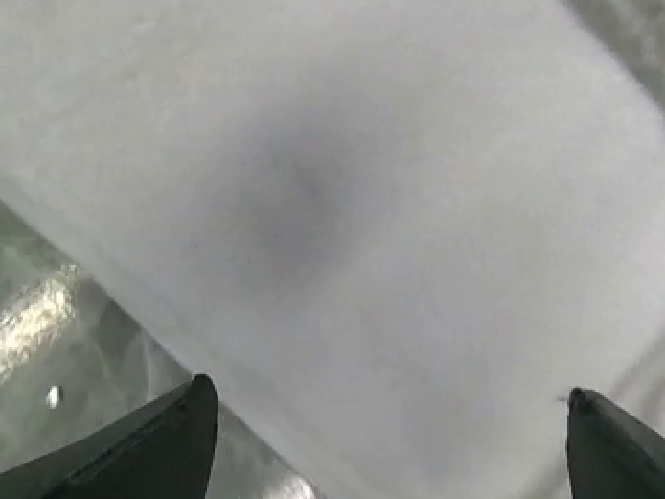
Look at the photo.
Looking at this frame, should the TCP go left to align with the white terry towel at pixel (278, 83)?
Yes.
In gripper-forward terms, how far away is the white terry towel at pixel (278, 83) from the tips in mm?
159 mm.
